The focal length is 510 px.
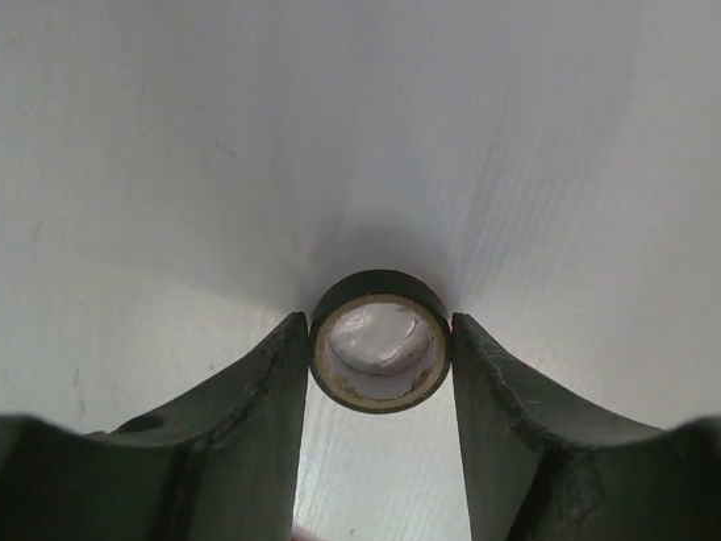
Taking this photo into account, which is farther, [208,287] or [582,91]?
[208,287]

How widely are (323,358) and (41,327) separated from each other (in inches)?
3.37

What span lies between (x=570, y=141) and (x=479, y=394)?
0.07 metres

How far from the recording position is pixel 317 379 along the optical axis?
0.15m

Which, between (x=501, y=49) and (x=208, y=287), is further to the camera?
(x=208, y=287)

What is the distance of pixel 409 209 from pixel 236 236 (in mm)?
49

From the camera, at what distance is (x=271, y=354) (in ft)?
0.36

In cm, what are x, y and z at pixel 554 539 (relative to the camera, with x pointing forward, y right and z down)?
(6.4, 2.5, 3.4)

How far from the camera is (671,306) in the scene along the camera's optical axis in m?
0.15

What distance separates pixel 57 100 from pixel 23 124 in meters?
0.01

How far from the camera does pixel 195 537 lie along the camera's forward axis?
65 millimetres

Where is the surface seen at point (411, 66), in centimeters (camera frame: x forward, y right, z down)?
(12.4, 1.2, -5.0)

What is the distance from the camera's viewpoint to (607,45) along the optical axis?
12.1 centimetres

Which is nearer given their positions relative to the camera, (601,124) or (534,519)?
(534,519)

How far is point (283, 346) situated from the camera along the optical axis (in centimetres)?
11.7

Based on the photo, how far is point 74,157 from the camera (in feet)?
0.44

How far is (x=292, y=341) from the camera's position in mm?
122

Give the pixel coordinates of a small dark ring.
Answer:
(380, 342)
